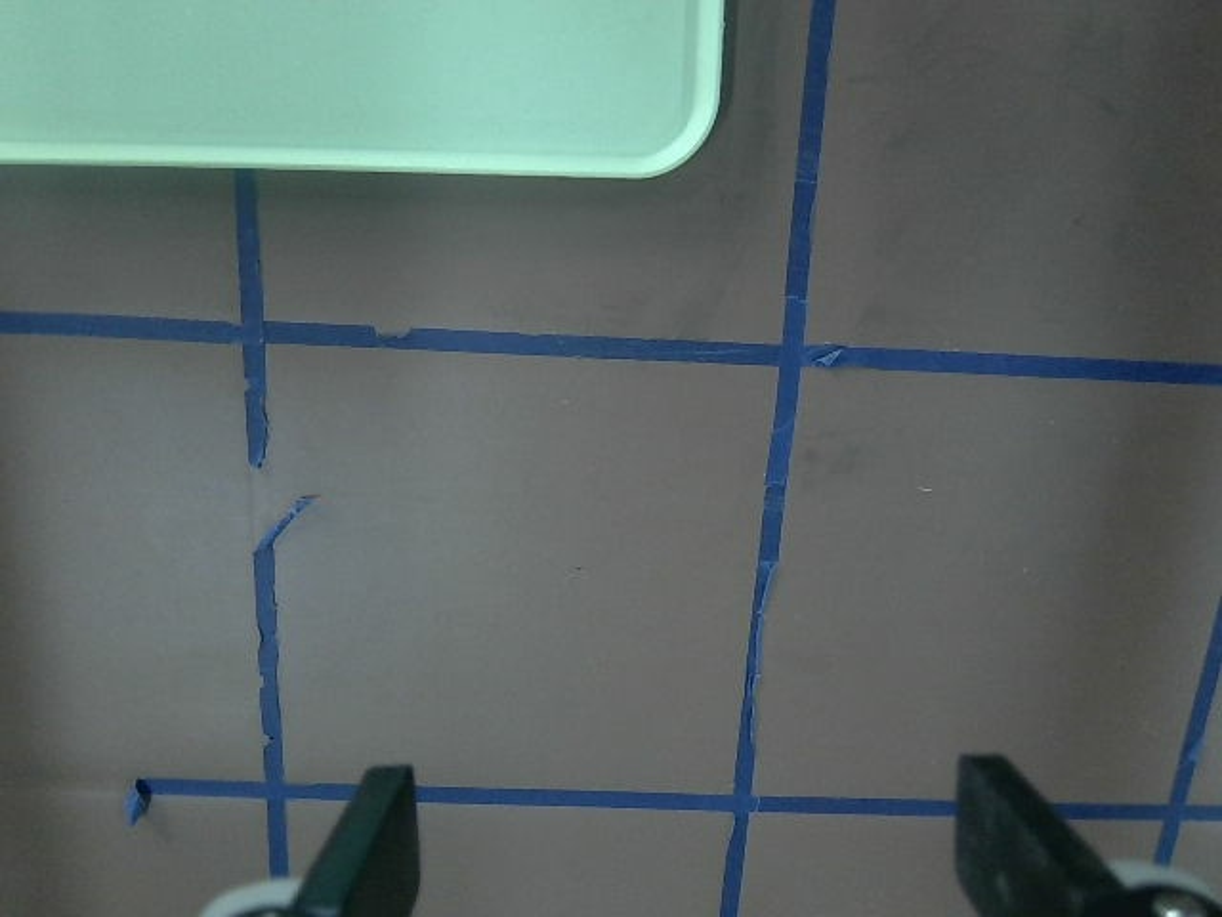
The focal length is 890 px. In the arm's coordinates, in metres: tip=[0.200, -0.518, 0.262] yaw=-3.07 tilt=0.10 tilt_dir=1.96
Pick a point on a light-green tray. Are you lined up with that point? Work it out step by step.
Light-green tray: pixel (506, 86)
Going straight down, the gripper lands at: (626, 474)
Offset right in the image ≈ -0.048 m
Offset up in the image ≈ 0.172 m
Image right, in the arm's axes = (cos(yaw), sin(yaw)) = (cos(-3.07), sin(-3.07)) = (-0.997, -0.072)
Image up, in the arm's axes = (-sin(yaw), cos(yaw)) = (0.072, -0.997)
Move = offset right × image right + offset up × image up = -0.048 × (-0.997, -0.072) + 0.172 × (0.072, -0.997) = (0.060, -0.168) m
Target = tip + move = (0.200, -0.518) + (0.060, -0.168) = (0.260, -0.686) m
Length of the move = √(0.060² + (-0.168)²) = 0.178 m
Lined up (within 0.02 m)? 0.178 ≥ 0.02, so no
